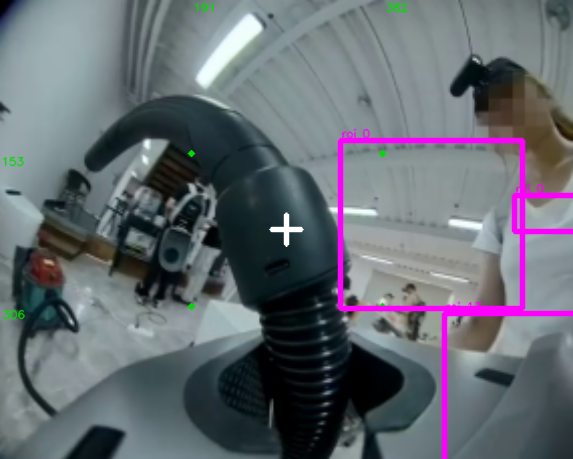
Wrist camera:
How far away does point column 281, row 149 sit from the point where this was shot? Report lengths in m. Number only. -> 2.9
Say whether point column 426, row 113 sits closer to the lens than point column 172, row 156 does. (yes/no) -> yes
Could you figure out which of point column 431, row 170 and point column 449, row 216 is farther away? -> point column 449, row 216
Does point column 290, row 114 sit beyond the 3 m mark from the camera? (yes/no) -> no
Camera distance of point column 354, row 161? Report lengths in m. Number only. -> 2.2
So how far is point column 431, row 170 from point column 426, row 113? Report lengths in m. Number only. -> 0.9
